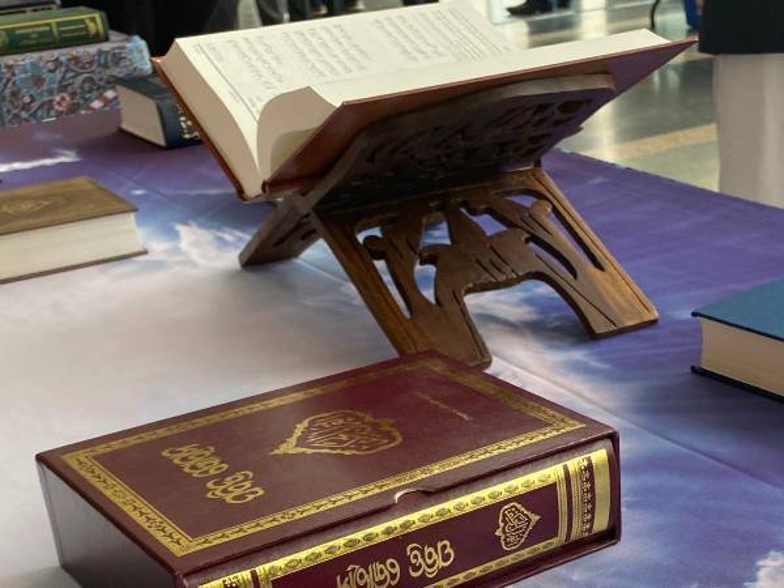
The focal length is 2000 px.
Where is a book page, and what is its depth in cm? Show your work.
Location: (413, 80)
Edge pixels: (260, 127), (660, 37)
Size in pixels = sqrt((660 - 260)^2 + (127 - 37)^2) = 410 px
True size ≈ 24.8 cm
Distance from the camera = focal length * true size / size in pixels = 2000 * 24.8 / 410 = 121.0 cm
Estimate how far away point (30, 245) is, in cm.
149.7
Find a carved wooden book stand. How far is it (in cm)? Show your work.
Location: (460, 192)
Edge pixels: (248, 243), (574, 212)
Size in pixels = sqrt((574 - 248)^2 + (243 - 212)^2) = 327 px
True size ≈ 21.2 cm
Distance from the camera = focal length * true size / size in pixels = 2000 * 21.2 / 327 = 129.7 cm
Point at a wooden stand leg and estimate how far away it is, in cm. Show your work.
Location: (480, 263)
Edge pixels: (336, 255), (634, 284)
Size in pixels = sqrt((634 - 336)^2 + (284 - 255)^2) = 299 px
True size ≈ 19.5 cm
Distance from the camera = focal length * true size / size in pixels = 2000 * 19.5 / 299 = 130.4 cm
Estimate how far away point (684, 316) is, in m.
1.30
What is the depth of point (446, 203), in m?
1.33
